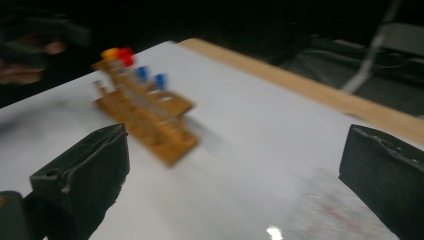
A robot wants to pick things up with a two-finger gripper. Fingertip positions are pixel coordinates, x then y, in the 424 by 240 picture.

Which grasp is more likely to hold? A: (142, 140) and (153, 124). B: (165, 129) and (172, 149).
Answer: A

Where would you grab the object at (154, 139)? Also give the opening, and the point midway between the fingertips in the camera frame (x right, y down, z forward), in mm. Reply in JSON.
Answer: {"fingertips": [[132, 135], [165, 129]], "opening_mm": 49, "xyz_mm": [-93, 20, 325]}

